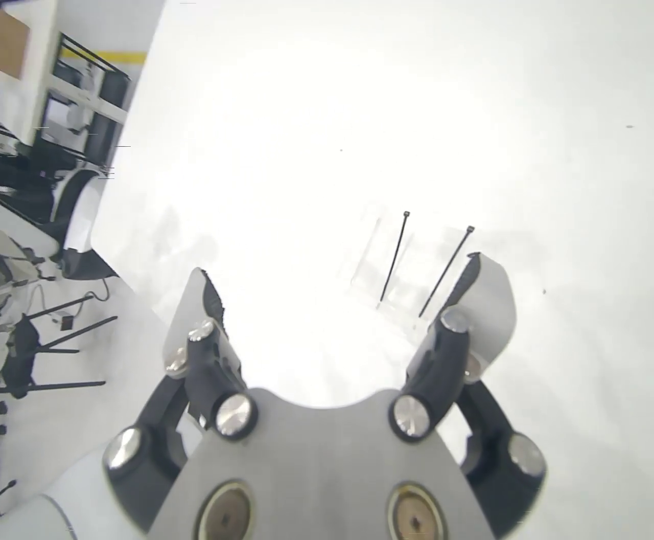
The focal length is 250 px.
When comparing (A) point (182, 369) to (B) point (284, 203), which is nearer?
(A) point (182, 369)

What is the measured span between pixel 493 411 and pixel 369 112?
291 mm

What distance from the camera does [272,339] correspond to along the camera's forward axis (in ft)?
0.991

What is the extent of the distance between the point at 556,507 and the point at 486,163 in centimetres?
29.0

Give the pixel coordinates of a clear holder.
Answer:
(368, 255)

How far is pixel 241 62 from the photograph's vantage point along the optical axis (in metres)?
0.362

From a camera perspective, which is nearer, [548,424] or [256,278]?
[548,424]

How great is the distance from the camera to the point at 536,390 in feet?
0.625

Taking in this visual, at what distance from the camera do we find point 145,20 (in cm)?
169.8

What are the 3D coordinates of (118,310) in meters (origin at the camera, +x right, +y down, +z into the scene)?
(-1.716, 0.425, 1.814)

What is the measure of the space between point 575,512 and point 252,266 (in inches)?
15.08

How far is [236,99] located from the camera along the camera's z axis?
1.188ft

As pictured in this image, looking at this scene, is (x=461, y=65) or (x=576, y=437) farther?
(x=461, y=65)

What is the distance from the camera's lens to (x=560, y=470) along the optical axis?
18.0cm

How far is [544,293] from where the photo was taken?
0.193m

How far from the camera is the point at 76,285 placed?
2.164 meters

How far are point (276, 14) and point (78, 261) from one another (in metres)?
1.838

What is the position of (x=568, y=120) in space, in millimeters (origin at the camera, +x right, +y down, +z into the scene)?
(196, -113, 191)
